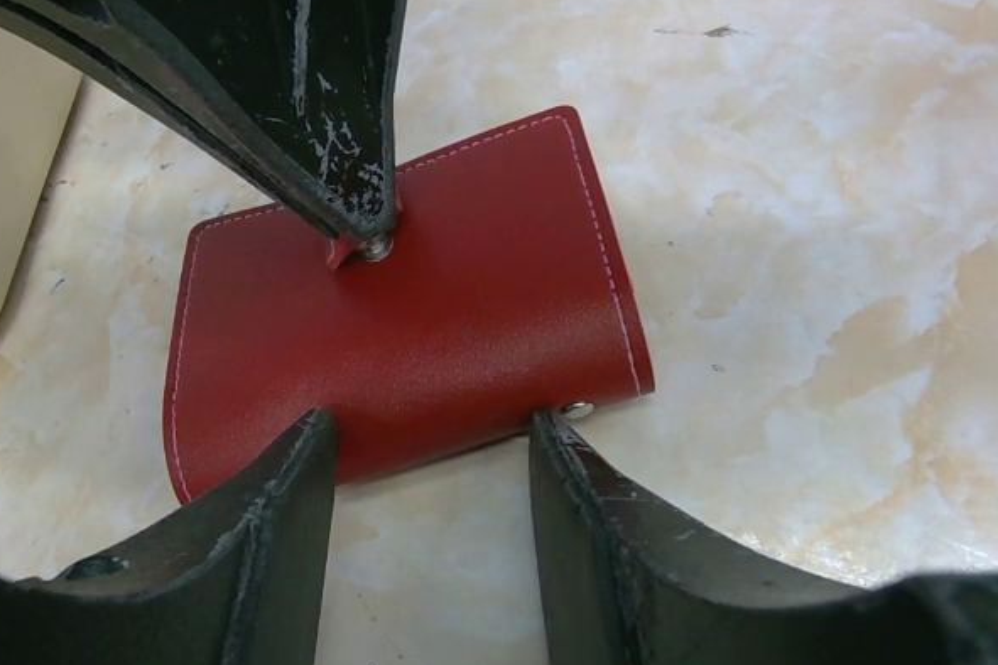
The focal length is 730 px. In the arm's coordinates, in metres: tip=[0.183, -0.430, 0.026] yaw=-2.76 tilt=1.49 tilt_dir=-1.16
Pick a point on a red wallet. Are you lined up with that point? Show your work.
Red wallet: pixel (463, 335)
Where the gripper would land, going straight down: (432, 430)
Gap right in the image ≈ 0.010 m
Gap up in the image ≈ 0.015 m
Image right, in the arm's axes = (cos(yaw), sin(yaw)) = (cos(-2.76), sin(-2.76)) = (-0.928, -0.372)
Image up, in the arm's axes = (-sin(yaw), cos(yaw)) = (0.372, -0.928)
Move = gap right · image right + gap up · image up = 0.010 · (-0.928, -0.372) + 0.015 · (0.372, -0.928) = (-0.004, -0.018) m
Target = tip + move = (0.183, -0.430) + (-0.004, -0.018) = (0.179, -0.448) m
Distance to move = √((-0.004)² + (-0.018)²) = 0.018 m
Lined up (within 0.02 m)? 0.018 < 0.02, so yes
